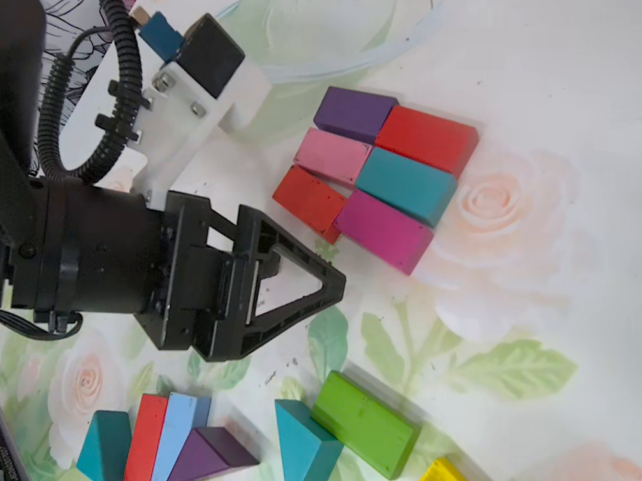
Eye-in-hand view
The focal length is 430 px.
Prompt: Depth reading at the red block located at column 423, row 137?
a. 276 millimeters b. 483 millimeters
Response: a. 276 millimeters

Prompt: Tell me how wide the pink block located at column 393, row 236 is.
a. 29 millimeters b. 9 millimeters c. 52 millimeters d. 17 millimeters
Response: a. 29 millimeters

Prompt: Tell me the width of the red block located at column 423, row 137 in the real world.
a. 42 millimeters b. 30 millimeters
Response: b. 30 millimeters

